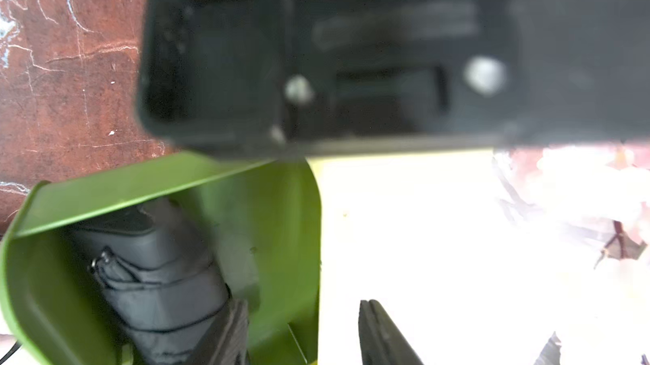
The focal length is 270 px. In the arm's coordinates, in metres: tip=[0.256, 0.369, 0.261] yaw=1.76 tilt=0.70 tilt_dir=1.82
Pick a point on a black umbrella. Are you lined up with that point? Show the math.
Black umbrella: at (158, 288)
Going straight down, the gripper lands at: (143, 124)
Offset right in the picture ≈ -0.036 m (measured parallel to the ground, though from here the point appears right of the landing spot)
Offset up in the picture ≈ -0.017 m
Picture right, in the arm's axes = (cos(yaw), sin(yaw)) = (cos(1.76), sin(1.76)) = (-0.188, 0.982)
Picture up, in the arm's axes = (-sin(yaw), cos(yaw)) = (-0.982, -0.188)
Move = offset right × picture right + offset up × picture up = -0.036 × (-0.188, 0.982) + (-0.017) × (-0.982, -0.188) = (0.023, -0.032) m
Goal = tip + move = (0.256, 0.369) + (0.023, -0.032) = (0.279, 0.337) m
Distance to move = √(0.023² + (-0.032)²) = 0.039 m
Lined up (within 0.02 m)? 0.039 ≥ 0.02, so no
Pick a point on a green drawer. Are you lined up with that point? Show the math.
Green drawer: at (50, 205)
Going straight down, the gripper lands at: (143, 124)
Offset right in the picture ≈ -0.061 m
Offset up in the picture ≈ 0.029 m (measured parallel to the ground, though from here the point appears below the landing spot)
Picture right, in the arm's axes = (cos(yaw), sin(yaw)) = (cos(1.76), sin(1.76)) = (-0.188, 0.982)
Picture up, in the arm's axes = (-sin(yaw), cos(yaw)) = (-0.982, -0.188)
Move = offset right × picture right + offset up × picture up = -0.061 × (-0.188, 0.982) + 0.029 × (-0.982, -0.188) = (-0.017, -0.065) m
Goal = tip + move = (0.256, 0.369) + (-0.017, -0.065) = (0.239, 0.304) m
Distance to move = √((-0.017)² + (-0.065)²) = 0.067 m
Lined up (within 0.02 m)? 0.067 ≥ 0.02, so no
